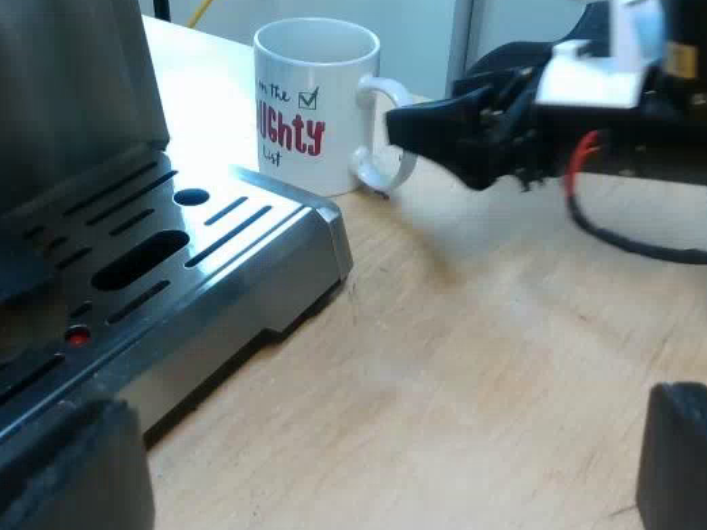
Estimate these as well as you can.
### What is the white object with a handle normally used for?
Drinking hot drinks such as coffee or tea.

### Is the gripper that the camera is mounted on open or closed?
It is open, with its fingers far apart.

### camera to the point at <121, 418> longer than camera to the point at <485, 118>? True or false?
false

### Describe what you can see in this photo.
A white mug with printed lettering stands on a light wooden surface, next to a metal appliance with a slotted tray on the left. A black robotic gripper with a red and black cable reaches in from the right, close to the mug's handle. Dark gripper fingers are partly visible at the lower left and right edges.

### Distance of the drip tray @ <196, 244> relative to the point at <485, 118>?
16.7 cm

